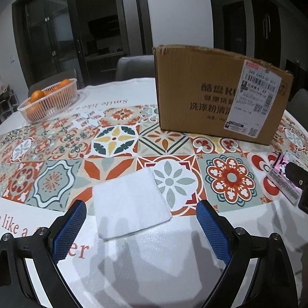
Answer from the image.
> Checking: how far is the folded white cloth near (129, 203) from my camera right now?
16.2 cm.
> Estimate the true distance between point (129, 109) and the open cardboard box near (216, 94).
21.9 cm.
> Determine whether point (115, 154) is located at a distance greater than 15 cm from the camera. Answer yes or no.
Yes.
> How far into the scene is point (234, 176), counting from the camera?
18.3 cm.
> What's the z-distance of point (112, 196) from the camera?
17.0 cm.
> Where along the depth axis is the open cardboard box near (216, 94), counting from the camera?
19.5 cm.
> Range to point (246, 208)?
14.8 cm.
